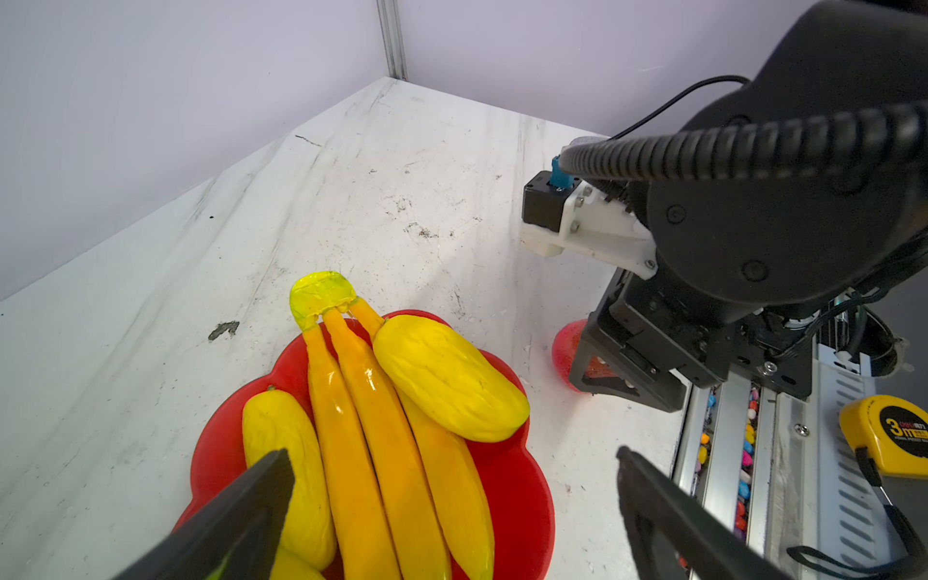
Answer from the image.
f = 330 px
physical length of the yellow ridged fruit seen at (x=436, y=367) ... 0.12 m
measured depth of the red fruit bowl ... 0.22 m
